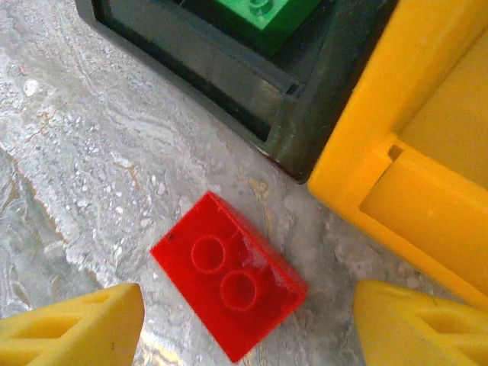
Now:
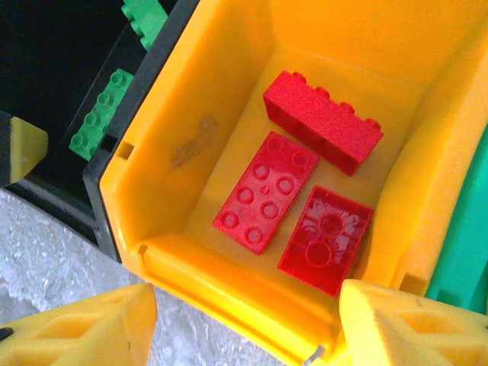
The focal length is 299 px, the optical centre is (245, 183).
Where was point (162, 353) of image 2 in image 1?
out of view
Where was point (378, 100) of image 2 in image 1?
out of view
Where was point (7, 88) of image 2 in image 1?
out of view
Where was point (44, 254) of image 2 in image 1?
[120, 209]
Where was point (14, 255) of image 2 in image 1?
[78, 203]
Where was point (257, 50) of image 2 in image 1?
out of view
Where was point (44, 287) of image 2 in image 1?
[115, 259]
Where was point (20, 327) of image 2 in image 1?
on the gripper
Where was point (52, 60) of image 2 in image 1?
out of view
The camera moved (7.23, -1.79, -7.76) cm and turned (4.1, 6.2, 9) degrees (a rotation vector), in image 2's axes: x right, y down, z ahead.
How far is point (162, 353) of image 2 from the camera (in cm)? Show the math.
Match in image 1: out of view, so can't triangulate
Estimated depth ≈ 18.0 cm
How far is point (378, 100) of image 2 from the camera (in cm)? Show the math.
Match in image 1: out of view, so can't triangulate
Estimated depth ≈ 17.8 cm
